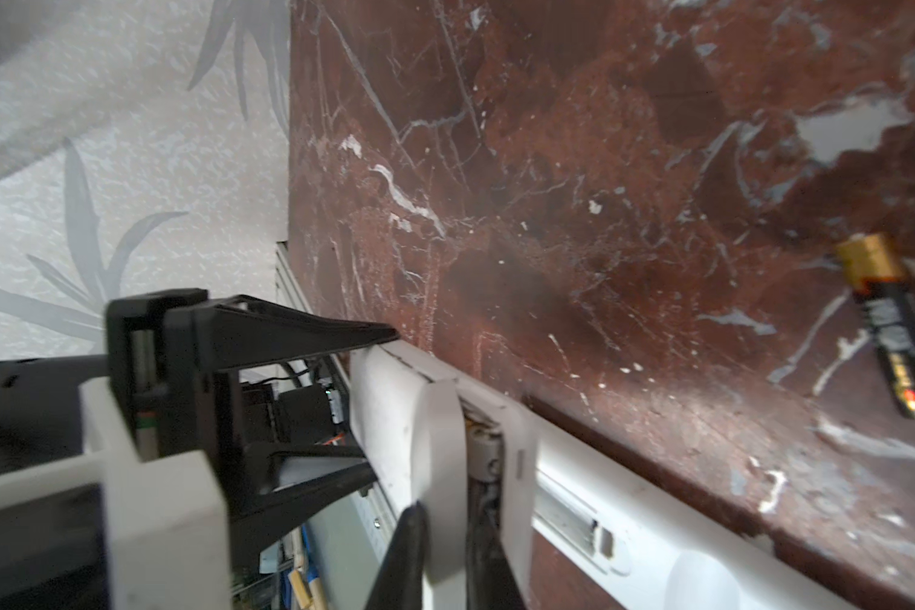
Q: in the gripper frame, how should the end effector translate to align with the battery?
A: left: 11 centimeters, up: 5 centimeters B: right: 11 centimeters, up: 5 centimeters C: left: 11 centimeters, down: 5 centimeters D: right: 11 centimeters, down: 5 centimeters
B: right: 11 centimeters, up: 5 centimeters
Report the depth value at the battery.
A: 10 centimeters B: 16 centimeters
A: 10 centimeters
